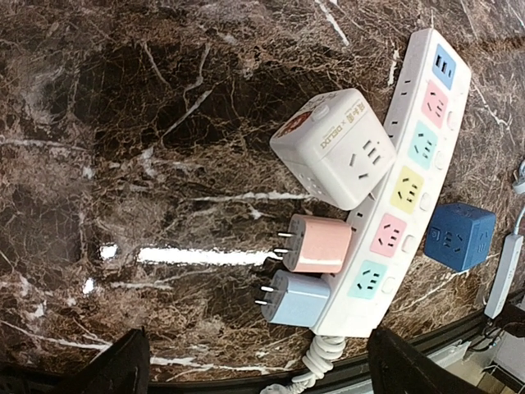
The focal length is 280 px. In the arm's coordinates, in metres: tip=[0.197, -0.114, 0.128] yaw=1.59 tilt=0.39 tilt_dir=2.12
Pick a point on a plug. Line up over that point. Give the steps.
Plug: at (296, 297)
Going straight down, the gripper lands at: (206, 238)
Gap right in the picture ≈ 0.060 m
Gap up in the picture ≈ -0.047 m
Picture right, in the arm's axes = (cos(yaw), sin(yaw)) = (cos(1.59), sin(1.59)) = (-0.019, 1.000)
Picture up, in the arm's axes = (-sin(yaw), cos(yaw)) = (-1.000, -0.019)
Move = gap right · picture right + gap up · picture up = 0.060 · (-0.019, 1.000) + (-0.047) · (-1.000, -0.019) = (0.046, 0.061) m
Target = tip + move = (0.197, -0.114) + (0.046, 0.061) = (0.243, -0.053) m
Length of the move = √(0.046² + 0.061²) = 0.076 m
Lined up before the move (within 0.02 m)? 0.076 ≥ 0.02, so no
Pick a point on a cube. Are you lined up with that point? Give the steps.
Cube: at (460, 231)
Going straight down, the gripper lands at: (206, 238)
Gap right in the picture ≈ 0.240 m
Gap up in the picture ≈ -0.016 m, ignoring height (the point only appears above the landing spot because of the viewpoint)
Picture right, in the arm's axes = (cos(yaw), sin(yaw)) = (cos(1.59), sin(1.59)) = (-0.019, 1.000)
Picture up, in the arm's axes = (-sin(yaw), cos(yaw)) = (-1.000, -0.019)
Move = gap right · picture right + gap up · picture up = 0.240 · (-0.019, 1.000) + (-0.016) · (-1.000, -0.019) = (0.011, 0.240) m
Target = tip + move = (0.197, -0.114) + (0.011, 0.240) = (0.208, 0.126) m
Length of the move = √(0.011² + 0.240²) = 0.240 m
Lined up (within 0.02 m)? 0.240 ≥ 0.02, so no
